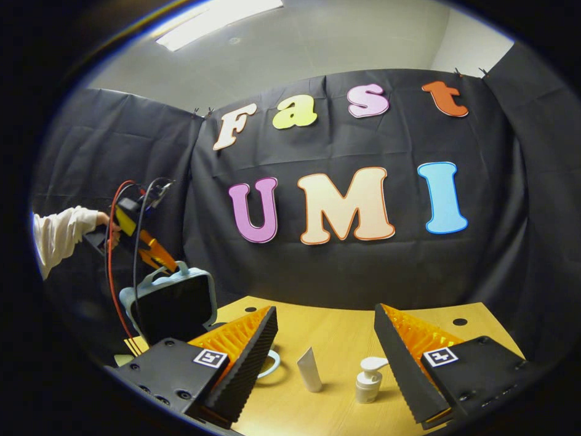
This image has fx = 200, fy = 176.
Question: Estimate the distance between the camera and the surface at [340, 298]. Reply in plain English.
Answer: It's 704 mm away.

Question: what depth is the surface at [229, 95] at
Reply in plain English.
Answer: 1312 mm, roughly.

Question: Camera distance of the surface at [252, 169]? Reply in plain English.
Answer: It's 925 mm away.

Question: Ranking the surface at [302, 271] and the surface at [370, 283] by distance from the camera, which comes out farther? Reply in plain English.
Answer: The surface at [302, 271] lies farther out.

